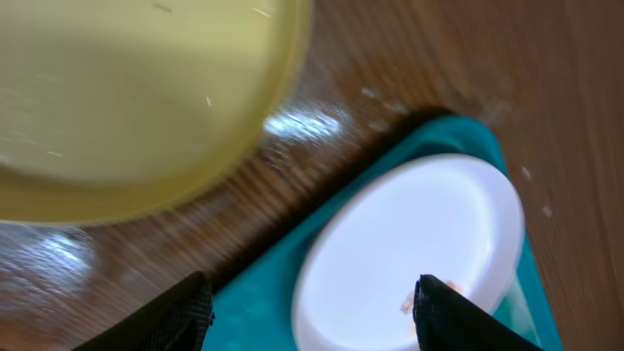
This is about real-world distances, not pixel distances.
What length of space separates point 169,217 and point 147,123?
50mm

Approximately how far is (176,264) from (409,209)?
0.147m

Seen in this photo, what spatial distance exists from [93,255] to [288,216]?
0.334ft

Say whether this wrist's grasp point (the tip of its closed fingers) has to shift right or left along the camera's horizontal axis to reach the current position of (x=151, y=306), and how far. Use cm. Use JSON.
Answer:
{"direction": "left", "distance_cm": 3.5}

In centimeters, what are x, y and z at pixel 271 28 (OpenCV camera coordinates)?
(-2.0, -7.1, 15.2)

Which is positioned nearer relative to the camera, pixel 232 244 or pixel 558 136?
pixel 232 244

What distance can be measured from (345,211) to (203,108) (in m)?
0.097

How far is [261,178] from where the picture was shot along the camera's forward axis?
6.91 inches

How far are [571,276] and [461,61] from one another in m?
0.303

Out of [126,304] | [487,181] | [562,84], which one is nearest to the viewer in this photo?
[126,304]

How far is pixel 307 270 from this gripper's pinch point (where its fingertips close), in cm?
10.4

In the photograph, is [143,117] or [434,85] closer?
[143,117]

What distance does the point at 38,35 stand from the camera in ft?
0.400

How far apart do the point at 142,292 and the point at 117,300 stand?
1.3 cm

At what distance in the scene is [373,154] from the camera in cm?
19.7

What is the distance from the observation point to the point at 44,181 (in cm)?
13.9

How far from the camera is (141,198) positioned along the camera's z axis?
0.156 m

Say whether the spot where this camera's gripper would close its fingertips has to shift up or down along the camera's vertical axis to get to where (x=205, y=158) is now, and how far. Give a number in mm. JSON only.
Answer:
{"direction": "up", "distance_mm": 43}

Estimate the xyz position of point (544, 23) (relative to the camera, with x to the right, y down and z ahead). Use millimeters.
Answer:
(156, -103, 211)

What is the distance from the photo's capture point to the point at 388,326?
24.7cm

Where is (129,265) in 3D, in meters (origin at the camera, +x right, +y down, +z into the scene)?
(-0.097, 0.047, 0.165)

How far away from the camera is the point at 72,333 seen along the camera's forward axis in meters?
0.166

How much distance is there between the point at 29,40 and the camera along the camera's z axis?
0.122 m

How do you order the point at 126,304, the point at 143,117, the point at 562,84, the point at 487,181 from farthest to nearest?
the point at 562,84, the point at 487,181, the point at 126,304, the point at 143,117

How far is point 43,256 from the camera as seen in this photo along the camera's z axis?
0.149m

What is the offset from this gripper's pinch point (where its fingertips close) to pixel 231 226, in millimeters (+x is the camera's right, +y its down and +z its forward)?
(-45, -6, 84)

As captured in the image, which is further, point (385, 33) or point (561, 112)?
point (561, 112)
